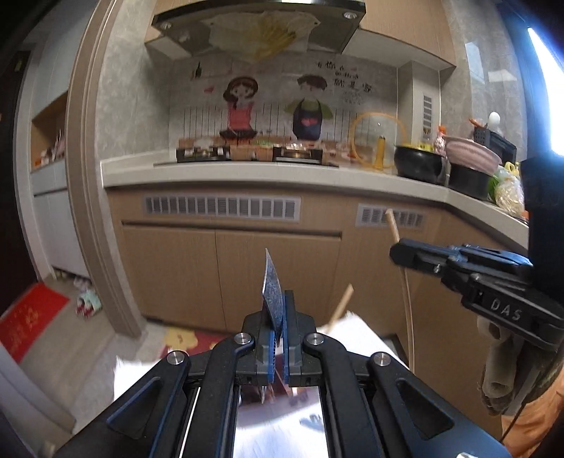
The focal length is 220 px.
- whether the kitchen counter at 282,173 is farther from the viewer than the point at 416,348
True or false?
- false
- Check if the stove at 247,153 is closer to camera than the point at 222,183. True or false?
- false
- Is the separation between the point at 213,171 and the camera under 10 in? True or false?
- false
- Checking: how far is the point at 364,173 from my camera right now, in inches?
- Close to 24.1 in.
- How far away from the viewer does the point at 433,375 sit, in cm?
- Maybe 59.3 cm.
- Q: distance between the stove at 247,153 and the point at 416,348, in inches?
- Around 45.1 in, point to point.
